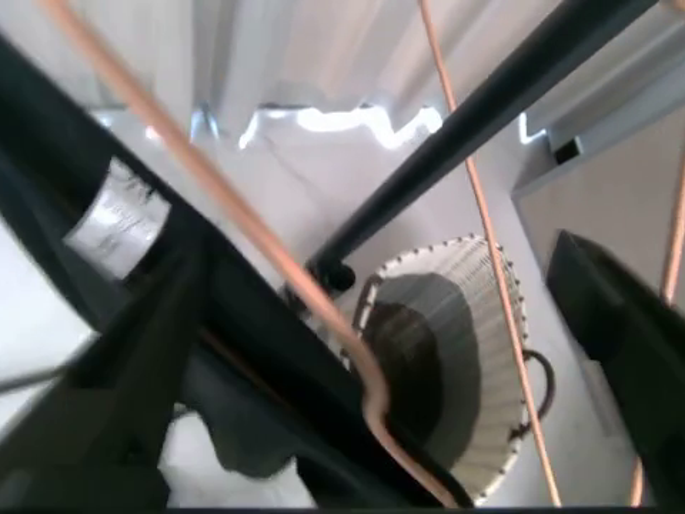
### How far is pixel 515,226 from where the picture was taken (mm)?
1450

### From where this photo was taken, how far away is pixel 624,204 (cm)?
119.9

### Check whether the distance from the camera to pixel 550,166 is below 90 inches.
yep

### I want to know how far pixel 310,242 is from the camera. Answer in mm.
1184

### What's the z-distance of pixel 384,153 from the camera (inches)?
52.8

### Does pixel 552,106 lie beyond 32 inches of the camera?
yep

